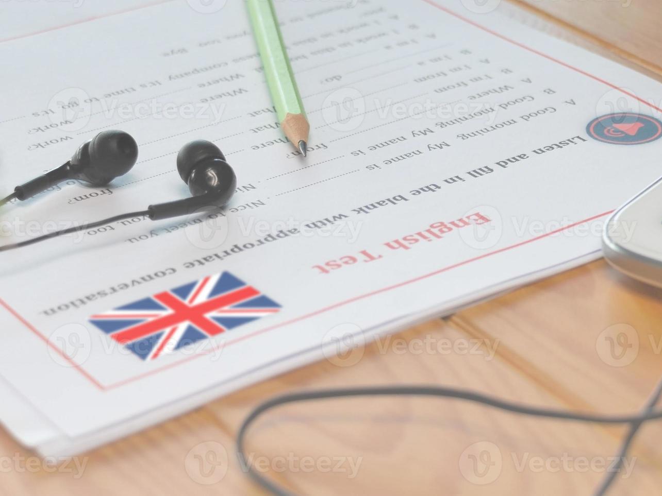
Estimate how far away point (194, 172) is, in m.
0.910
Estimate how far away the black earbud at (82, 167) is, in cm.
91.7
